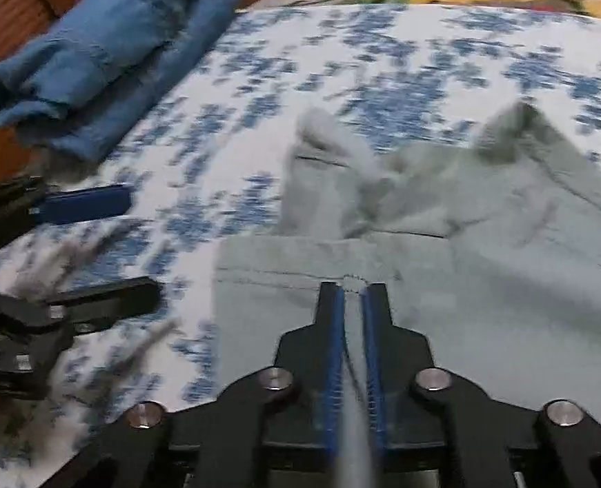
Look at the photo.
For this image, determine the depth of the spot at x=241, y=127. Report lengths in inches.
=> It's about 12.4 in away.
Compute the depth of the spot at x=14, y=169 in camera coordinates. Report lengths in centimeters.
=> Estimated at 72.9 cm.
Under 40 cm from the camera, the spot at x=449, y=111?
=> yes
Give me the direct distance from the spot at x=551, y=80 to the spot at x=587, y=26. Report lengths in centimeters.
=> It comes to 8.2 cm.
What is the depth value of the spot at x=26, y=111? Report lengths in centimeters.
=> I'd say 29.9 cm.
